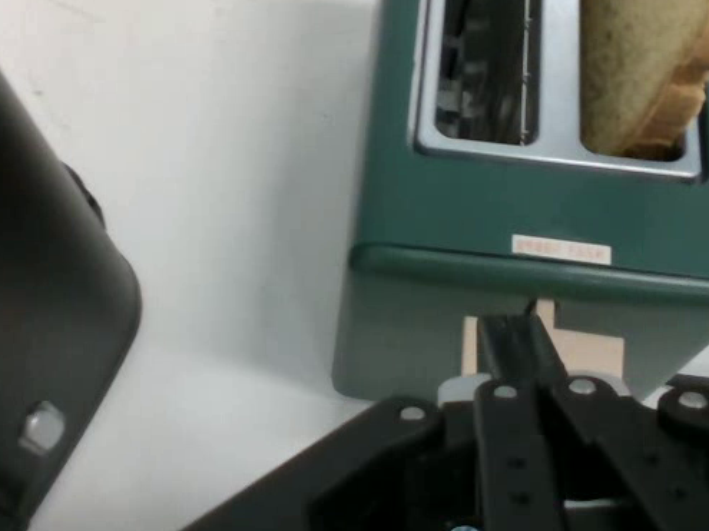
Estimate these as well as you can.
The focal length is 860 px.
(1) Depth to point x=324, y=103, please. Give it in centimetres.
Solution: Roughly 47 centimetres.
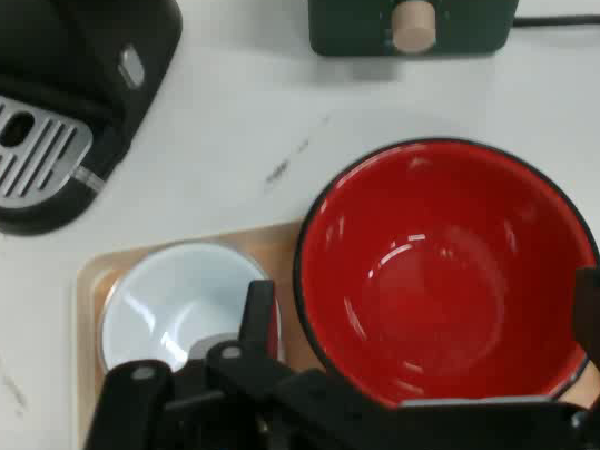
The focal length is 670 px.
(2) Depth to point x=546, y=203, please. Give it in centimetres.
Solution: Roughly 35 centimetres.
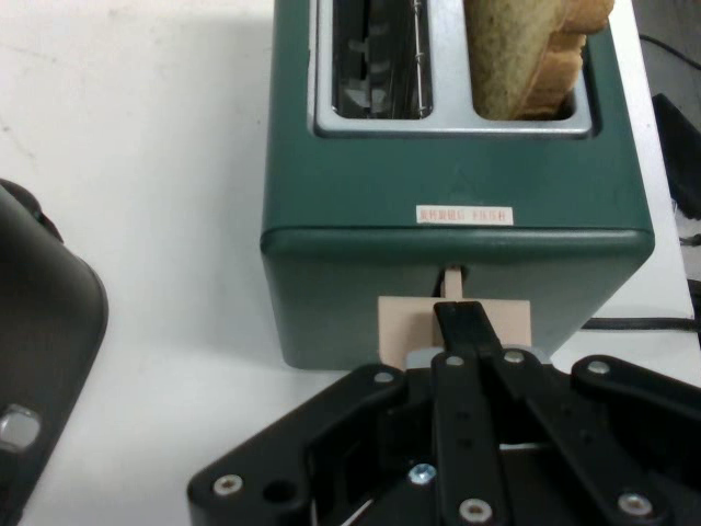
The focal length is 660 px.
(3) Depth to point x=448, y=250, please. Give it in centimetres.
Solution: Roughly 20 centimetres.
